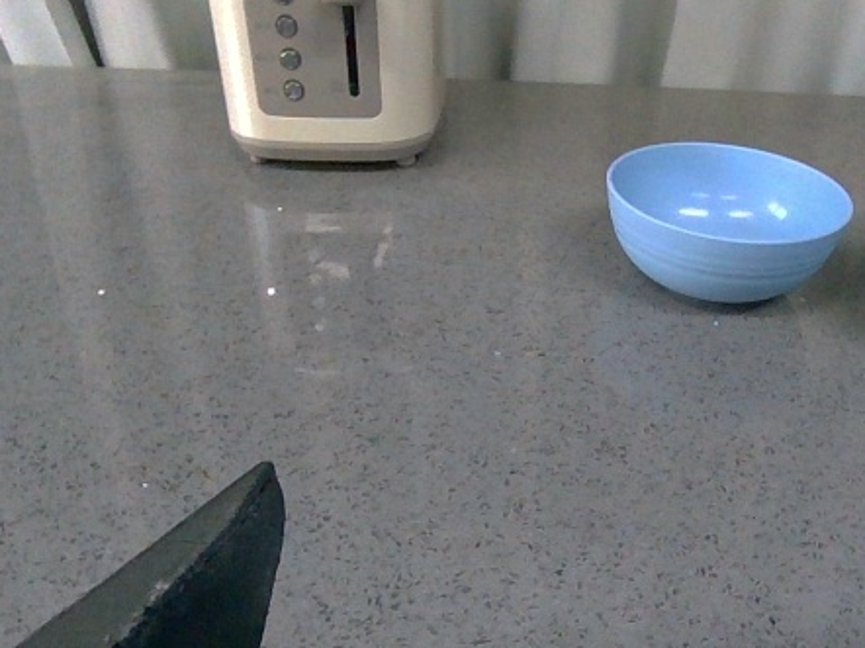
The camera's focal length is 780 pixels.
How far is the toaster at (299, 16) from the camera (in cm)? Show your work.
True size ≈ 14.7 cm
Edge pixels: (212, 18), (439, 13)
Size in pixels = √((439 − 212)² + (18 − 13)²) = 227 px
Distance from the camera = focal length × true size ÷ size in pixels = 780 × 14.7 ÷ 227 = 50.5 cm
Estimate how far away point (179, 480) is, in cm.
30.2
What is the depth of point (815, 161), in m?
0.64
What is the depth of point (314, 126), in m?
0.54
